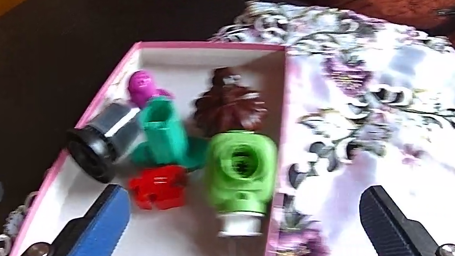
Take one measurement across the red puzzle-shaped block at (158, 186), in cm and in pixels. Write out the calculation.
Real size ≈ 3.5 cm
Endpoints: (155, 167), (162, 210)
Size in the image = √((162 − 155)² + (210 − 167)²) = 44 px
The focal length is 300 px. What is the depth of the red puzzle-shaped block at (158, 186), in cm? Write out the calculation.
Distance from the camera = focal length × real size ÷ size in the image = 300 × 3.5 ÷ 44 = 23.9 cm
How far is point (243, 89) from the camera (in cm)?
27.1
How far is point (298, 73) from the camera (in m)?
0.336
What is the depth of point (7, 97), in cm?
35.2
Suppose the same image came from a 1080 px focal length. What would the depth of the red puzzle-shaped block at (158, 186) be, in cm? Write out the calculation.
Distance from the camera = focal length × real size ÷ size in the image = 1080 × 3.5 ÷ 44 = 85.9 cm
